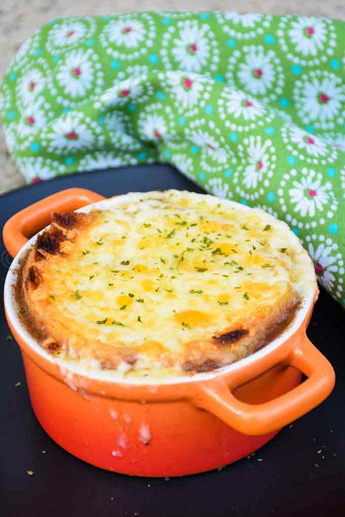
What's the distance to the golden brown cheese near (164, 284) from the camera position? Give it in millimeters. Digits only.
386
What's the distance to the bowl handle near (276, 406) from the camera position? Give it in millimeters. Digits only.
343
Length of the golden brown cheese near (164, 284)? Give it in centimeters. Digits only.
10.8
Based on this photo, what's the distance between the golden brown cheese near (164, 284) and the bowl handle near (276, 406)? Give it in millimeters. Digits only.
70
